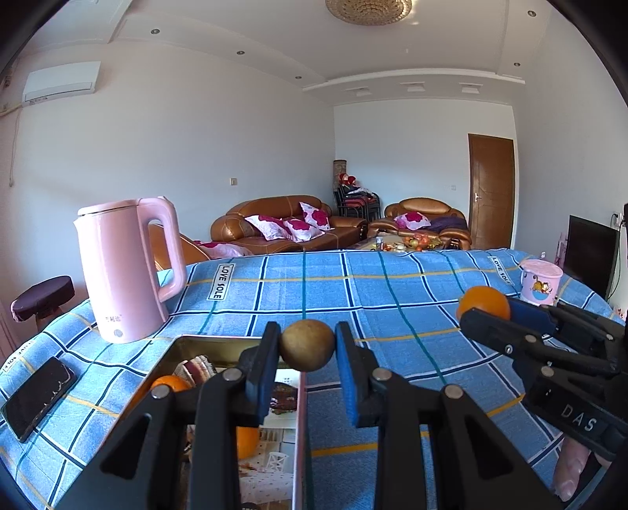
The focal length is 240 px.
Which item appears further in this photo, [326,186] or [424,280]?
[326,186]

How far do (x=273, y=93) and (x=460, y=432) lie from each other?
3852 mm

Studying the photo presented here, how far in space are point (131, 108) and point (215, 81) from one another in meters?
1.115

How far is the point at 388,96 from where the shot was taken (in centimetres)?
335.7

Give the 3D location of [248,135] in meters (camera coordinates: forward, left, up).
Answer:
(2.662, 0.752, 1.693)

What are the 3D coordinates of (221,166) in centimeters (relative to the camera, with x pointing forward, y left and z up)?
(244.9, 98.0, 116.4)

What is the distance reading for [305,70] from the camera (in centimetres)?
267.3

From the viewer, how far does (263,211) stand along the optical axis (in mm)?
2731

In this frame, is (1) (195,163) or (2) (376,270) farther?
(1) (195,163)

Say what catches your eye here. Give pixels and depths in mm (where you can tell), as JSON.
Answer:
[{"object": "bench", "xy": [44, 297]}, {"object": "open tin box", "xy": [204, 341], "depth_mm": 250}, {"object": "brown round fruit", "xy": [307, 345], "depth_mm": 104}, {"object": "pink kettle", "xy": [125, 267], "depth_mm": 280}, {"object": "black phone", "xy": [37, 394]}, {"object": "wooden door", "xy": [490, 192], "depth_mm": 3081}]

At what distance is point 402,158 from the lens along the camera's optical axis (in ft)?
12.262

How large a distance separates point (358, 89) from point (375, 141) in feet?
3.493

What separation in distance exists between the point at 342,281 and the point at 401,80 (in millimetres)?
3934

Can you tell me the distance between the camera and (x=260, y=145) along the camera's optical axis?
285.8 centimetres

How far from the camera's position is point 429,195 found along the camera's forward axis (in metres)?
3.663

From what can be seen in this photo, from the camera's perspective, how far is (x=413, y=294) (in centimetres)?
40.0

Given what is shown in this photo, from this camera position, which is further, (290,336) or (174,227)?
(174,227)

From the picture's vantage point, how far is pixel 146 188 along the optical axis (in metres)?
1.786
